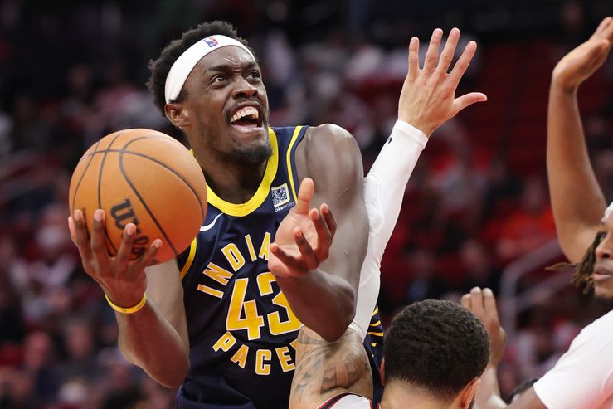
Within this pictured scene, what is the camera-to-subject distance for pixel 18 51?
3078cm

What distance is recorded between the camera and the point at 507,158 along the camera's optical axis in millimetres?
25152

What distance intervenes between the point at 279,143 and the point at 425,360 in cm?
220

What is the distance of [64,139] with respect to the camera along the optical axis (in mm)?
27978

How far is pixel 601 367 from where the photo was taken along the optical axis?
24.7 feet

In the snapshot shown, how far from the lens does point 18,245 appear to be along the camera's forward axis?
2632 cm

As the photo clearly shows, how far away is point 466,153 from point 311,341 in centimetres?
1665

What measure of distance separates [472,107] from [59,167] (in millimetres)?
5586

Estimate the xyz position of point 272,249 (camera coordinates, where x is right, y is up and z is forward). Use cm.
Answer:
(-10, -14, 626)

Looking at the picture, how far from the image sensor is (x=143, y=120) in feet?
89.4

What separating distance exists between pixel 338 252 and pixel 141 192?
102cm

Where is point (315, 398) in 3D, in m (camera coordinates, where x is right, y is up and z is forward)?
(0.03, -0.64, 6.70)

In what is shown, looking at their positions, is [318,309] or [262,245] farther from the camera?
[262,245]

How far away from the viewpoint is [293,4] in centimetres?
3216

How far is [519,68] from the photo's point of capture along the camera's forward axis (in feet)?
91.4

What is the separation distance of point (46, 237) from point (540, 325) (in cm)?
866

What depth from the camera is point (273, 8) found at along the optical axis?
1238 inches

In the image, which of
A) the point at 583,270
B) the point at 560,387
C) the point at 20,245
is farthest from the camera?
the point at 20,245

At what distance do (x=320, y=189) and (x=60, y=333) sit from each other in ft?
48.1

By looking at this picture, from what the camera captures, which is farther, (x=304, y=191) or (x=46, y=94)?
(x=46, y=94)

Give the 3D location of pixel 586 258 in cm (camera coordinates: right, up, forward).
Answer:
(122, -24, 893)

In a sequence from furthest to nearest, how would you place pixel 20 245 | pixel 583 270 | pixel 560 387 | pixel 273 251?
pixel 20 245
pixel 583 270
pixel 560 387
pixel 273 251

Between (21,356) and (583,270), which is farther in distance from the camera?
(21,356)
